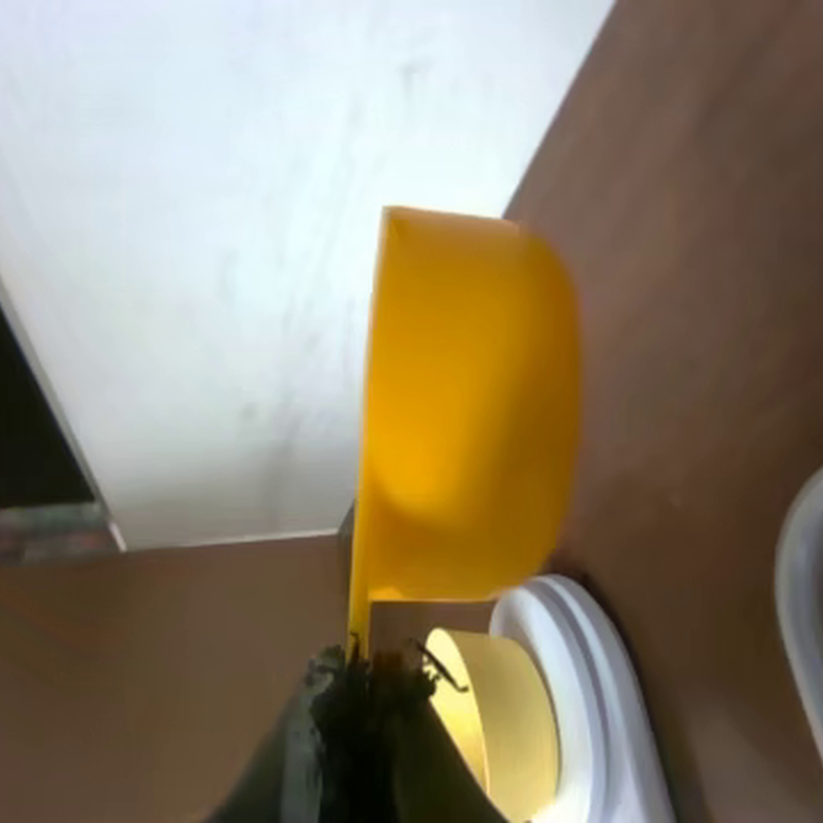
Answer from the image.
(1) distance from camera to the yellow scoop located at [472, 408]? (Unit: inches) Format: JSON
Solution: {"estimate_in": 3.7}
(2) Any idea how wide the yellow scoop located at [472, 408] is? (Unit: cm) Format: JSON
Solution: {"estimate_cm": 2.8}
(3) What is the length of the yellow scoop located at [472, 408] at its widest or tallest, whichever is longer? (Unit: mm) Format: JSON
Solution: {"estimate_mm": 53}
